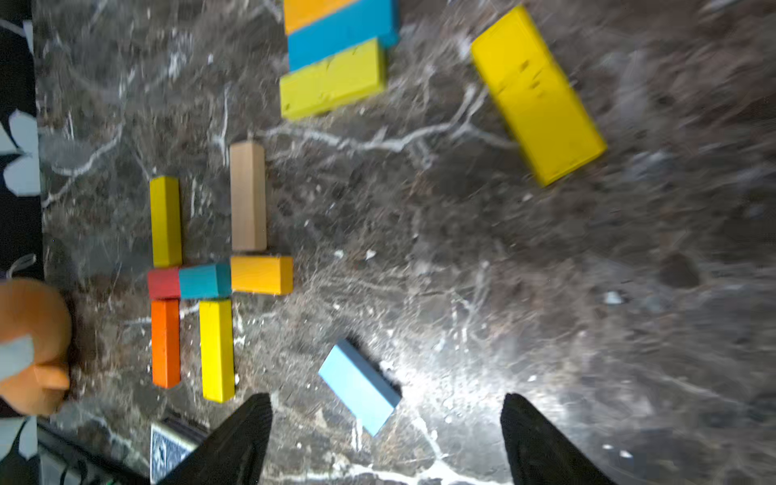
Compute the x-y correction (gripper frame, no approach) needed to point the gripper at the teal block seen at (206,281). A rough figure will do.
7 inches left; 2 inches down
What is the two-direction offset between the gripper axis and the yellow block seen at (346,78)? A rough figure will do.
1 inch left, 4 inches up
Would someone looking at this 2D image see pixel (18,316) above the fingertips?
yes
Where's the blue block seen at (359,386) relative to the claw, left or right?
left
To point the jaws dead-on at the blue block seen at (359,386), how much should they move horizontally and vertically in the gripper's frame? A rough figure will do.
1 inch left / 3 inches down
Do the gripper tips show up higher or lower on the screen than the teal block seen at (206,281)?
lower
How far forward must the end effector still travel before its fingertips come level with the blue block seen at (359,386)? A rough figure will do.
3 inches
